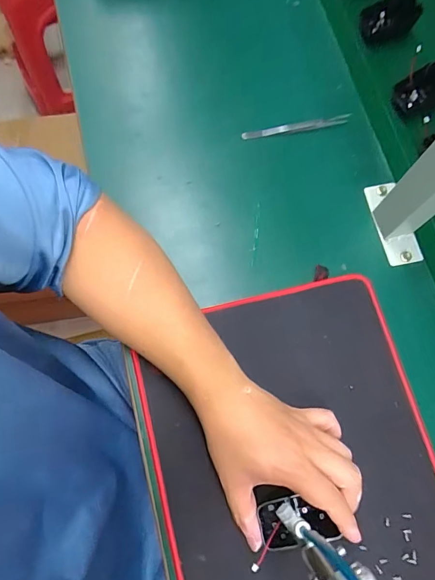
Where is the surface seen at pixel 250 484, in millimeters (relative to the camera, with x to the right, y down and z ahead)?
(28, 164, 324)

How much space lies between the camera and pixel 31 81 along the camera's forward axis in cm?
116.5

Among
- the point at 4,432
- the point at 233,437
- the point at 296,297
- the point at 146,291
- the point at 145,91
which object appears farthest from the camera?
the point at 145,91

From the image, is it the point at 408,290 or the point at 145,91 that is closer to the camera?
the point at 408,290

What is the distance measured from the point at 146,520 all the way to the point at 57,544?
0.164 meters

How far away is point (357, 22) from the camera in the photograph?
0.513 metres

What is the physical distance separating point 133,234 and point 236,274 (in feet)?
0.415

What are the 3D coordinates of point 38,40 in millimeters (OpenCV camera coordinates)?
(-460, -638, 1015)

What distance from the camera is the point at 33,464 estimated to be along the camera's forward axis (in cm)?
26.2

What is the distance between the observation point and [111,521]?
13.76 inches

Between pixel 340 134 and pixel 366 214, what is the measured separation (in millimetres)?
103

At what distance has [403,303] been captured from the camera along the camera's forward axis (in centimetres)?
44.7

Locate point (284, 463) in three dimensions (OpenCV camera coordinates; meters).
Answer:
(0.054, 0.139, 0.307)

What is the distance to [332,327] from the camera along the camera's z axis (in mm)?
409

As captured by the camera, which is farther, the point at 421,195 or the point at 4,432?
the point at 421,195

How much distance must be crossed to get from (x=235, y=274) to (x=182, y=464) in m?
0.202

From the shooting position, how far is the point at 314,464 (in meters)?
0.317

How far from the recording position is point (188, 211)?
44.4cm

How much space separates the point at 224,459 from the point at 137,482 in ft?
0.495

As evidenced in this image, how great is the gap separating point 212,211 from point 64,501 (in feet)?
1.041

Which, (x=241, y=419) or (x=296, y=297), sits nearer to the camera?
(x=241, y=419)

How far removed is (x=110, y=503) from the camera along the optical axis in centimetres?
35.3

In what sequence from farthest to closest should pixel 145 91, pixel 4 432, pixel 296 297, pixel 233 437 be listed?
pixel 145 91 > pixel 296 297 > pixel 233 437 > pixel 4 432
